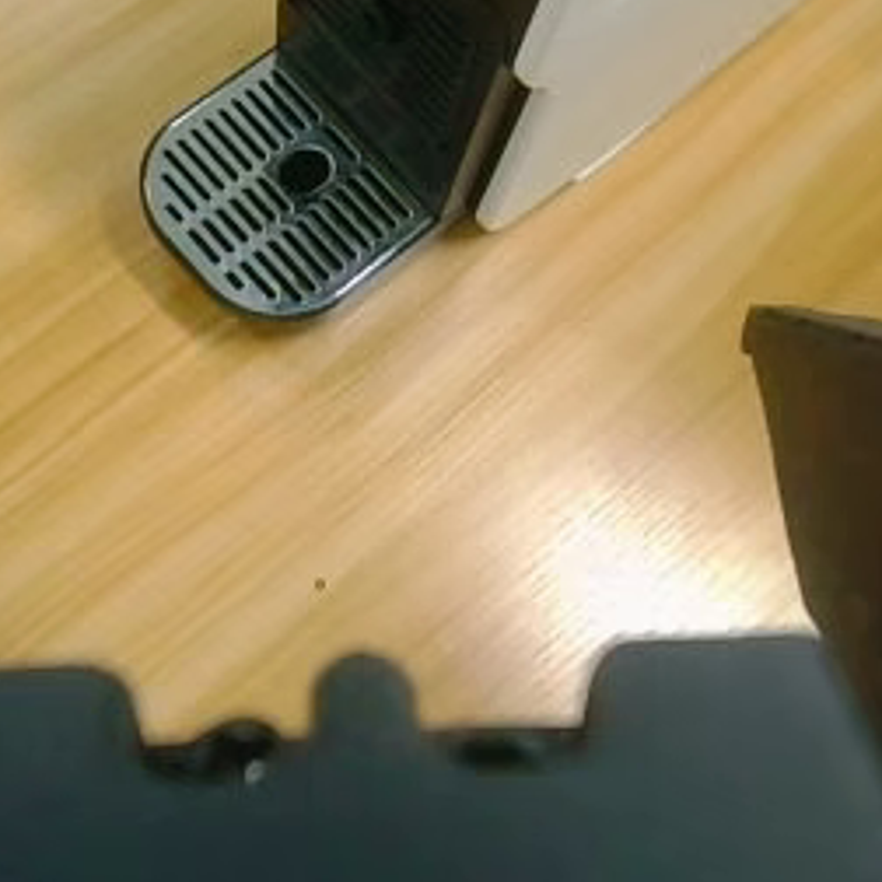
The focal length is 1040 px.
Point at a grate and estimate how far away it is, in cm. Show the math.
Location: (264, 194)
Edges: (189, 110), (353, 287)
Apparent size = sqrt((353 - 189)**2 + (287 - 110)**2) = 241 px
True size ~ 8.2 cm
Distance = focal length * true size / apparent size = 1040 * 8.2 / 241 = 35.4 cm
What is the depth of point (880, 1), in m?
0.420
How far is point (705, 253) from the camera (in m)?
0.383
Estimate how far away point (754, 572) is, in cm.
35.4
